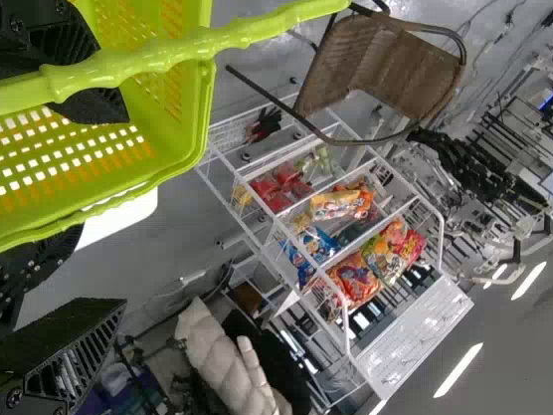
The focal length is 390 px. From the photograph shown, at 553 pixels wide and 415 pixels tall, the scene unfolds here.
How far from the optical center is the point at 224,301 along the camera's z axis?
3958mm

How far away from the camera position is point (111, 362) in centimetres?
351.0

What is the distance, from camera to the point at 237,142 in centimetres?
209.7

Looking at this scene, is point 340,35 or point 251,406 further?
point 251,406

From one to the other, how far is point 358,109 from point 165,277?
78.46 inches

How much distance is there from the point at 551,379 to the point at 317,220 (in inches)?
145.69

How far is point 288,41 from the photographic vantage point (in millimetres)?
1909

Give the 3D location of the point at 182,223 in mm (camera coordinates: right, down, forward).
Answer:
(-626, 107, 2579)

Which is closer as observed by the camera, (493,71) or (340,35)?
(340,35)

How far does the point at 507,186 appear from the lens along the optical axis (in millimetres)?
3916

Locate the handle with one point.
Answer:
[121, 67]

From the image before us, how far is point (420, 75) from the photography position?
1652 millimetres

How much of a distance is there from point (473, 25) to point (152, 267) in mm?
3289

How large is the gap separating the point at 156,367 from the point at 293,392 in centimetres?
112.0

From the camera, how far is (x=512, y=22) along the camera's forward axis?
159.36 inches

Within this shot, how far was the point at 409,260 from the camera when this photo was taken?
6.320 feet

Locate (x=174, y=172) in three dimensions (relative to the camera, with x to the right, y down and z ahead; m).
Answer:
(-0.112, -0.038, 0.426)

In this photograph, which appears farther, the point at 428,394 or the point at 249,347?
the point at 428,394
